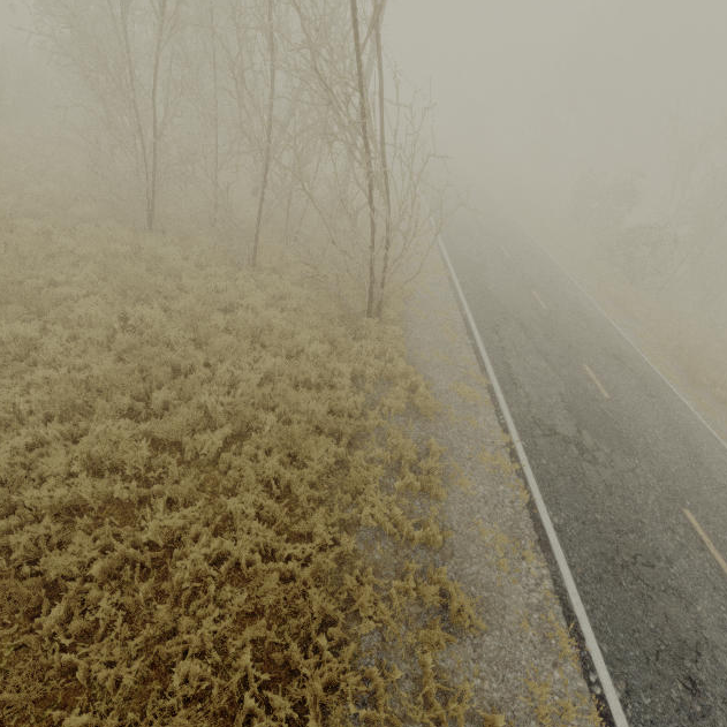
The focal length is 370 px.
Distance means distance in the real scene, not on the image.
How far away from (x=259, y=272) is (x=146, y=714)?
9.30 metres

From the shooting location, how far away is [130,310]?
7673 millimetres

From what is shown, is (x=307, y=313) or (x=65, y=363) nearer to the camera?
(x=65, y=363)

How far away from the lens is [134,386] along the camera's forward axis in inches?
267

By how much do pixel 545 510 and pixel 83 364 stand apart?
9.29 m

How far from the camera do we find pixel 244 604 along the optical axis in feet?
16.5

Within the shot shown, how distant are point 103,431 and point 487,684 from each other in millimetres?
6571

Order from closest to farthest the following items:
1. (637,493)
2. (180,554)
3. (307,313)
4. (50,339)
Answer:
(180,554) < (50,339) < (637,493) < (307,313)

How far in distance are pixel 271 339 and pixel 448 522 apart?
17.8ft

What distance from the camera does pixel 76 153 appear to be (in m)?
14.1

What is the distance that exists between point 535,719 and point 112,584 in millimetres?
5677

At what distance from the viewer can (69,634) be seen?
14.3ft

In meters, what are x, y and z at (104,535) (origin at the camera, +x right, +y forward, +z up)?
(-3.50, 5.00, -2.32)

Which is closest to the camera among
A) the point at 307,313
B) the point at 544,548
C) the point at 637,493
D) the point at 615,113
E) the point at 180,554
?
the point at 180,554

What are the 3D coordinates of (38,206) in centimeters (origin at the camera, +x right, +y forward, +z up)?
(-899, 1029, 435)

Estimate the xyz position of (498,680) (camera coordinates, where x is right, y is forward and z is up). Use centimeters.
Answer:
(183, 497, -429)

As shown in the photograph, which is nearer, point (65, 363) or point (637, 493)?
point (65, 363)

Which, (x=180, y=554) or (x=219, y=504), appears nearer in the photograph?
(x=180, y=554)

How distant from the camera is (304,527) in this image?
232 inches

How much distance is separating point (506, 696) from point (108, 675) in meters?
4.88

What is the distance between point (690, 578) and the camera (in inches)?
264

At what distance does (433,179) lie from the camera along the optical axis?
93.1ft
